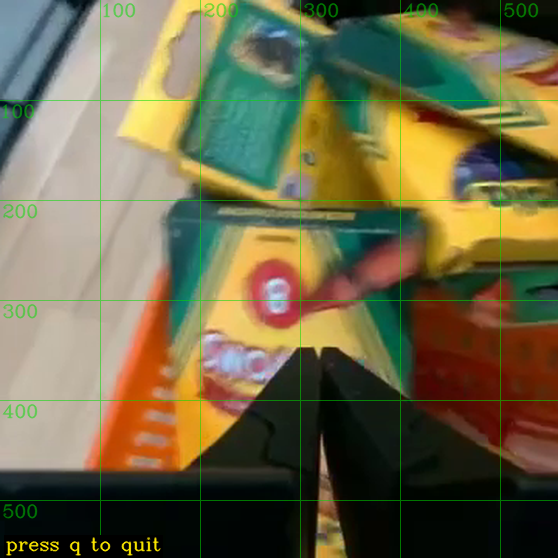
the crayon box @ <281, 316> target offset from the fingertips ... 1 cm left, then 1 cm up, then 1 cm forward
